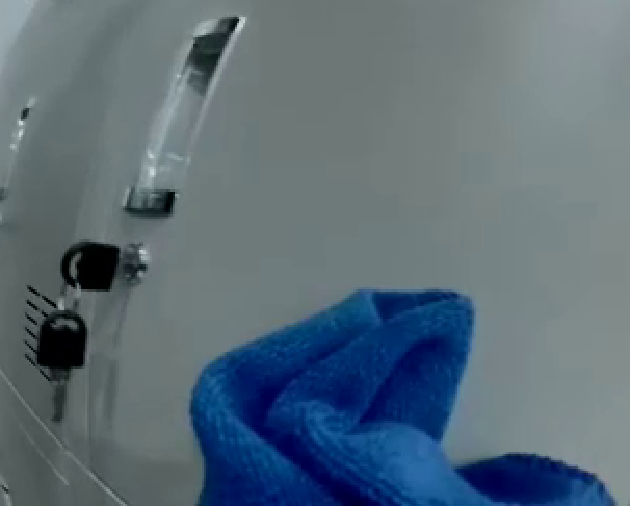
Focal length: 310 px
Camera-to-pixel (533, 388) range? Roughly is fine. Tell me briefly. 0.07m.
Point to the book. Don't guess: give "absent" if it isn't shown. absent
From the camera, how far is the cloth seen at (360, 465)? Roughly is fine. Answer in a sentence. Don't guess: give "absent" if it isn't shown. It's about 0.04m away.
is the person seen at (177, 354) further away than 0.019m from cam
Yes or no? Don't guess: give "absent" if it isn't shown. absent
